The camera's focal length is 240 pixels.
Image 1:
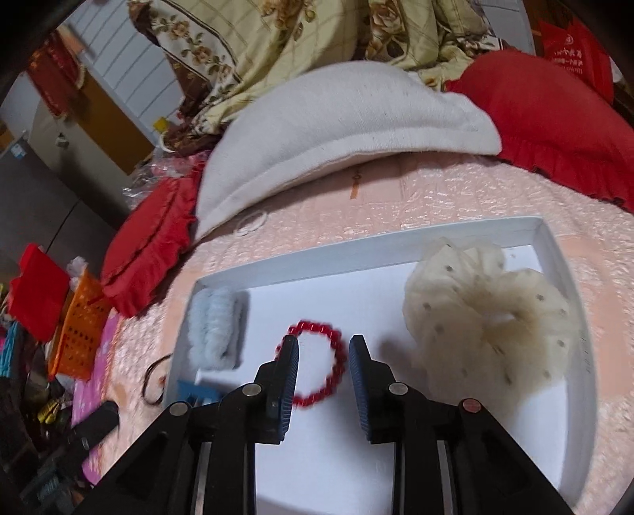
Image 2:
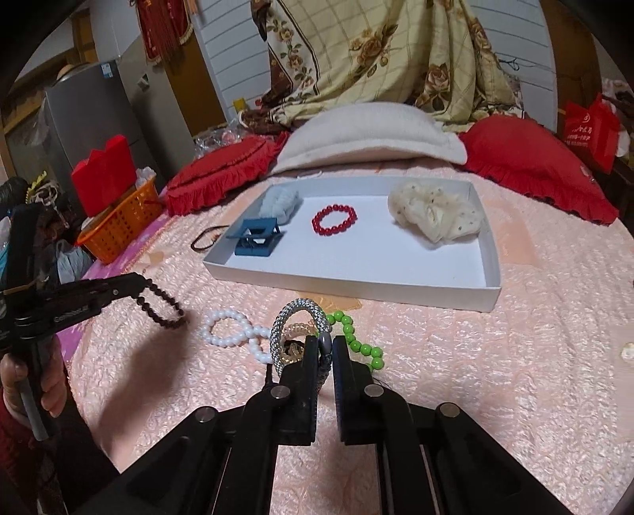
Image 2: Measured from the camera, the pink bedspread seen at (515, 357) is 14.7 centimetres away.
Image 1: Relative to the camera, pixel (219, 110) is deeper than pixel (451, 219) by 36.8 centimetres.
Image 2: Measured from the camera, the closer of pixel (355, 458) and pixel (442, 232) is pixel (355, 458).
